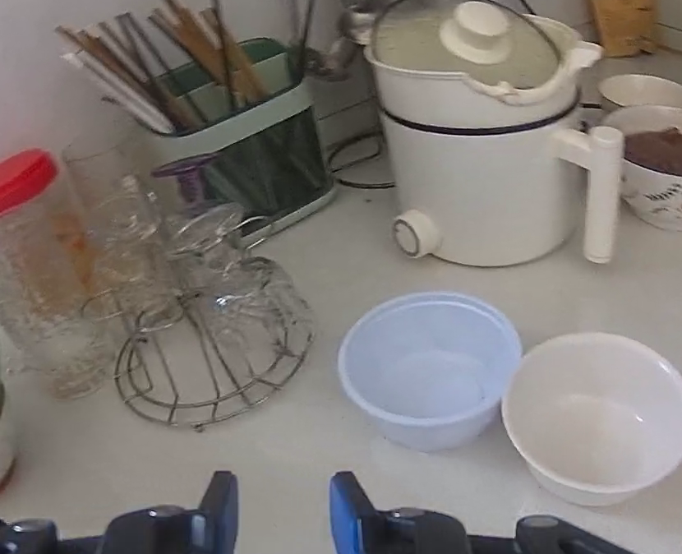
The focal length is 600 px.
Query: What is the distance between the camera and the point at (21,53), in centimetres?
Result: About 49.7 centimetres.
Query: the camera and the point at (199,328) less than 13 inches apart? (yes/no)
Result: No.
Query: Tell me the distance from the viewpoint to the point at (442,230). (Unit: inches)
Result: About 19.9 inches.
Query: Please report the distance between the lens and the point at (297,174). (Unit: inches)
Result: About 24.0 inches.
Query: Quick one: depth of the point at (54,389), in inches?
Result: About 18.5 inches.
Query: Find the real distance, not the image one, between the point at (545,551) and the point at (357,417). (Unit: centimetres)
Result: About 33.9 centimetres.
